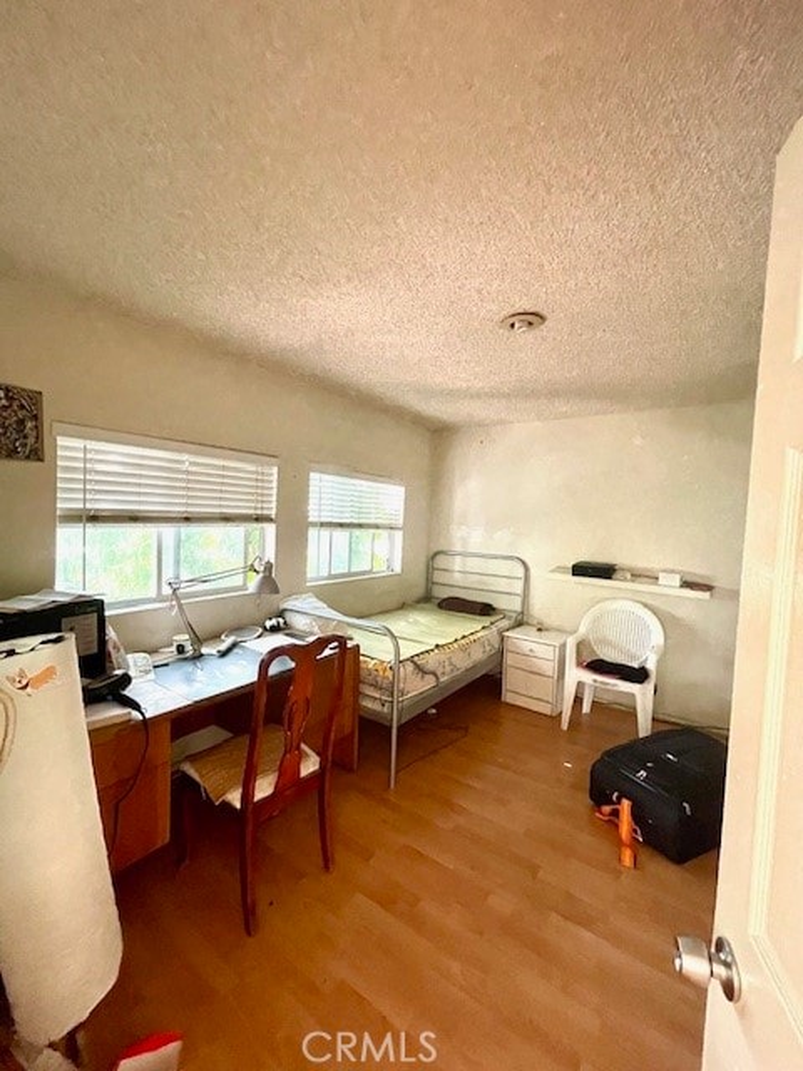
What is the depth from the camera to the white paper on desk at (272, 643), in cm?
230.0
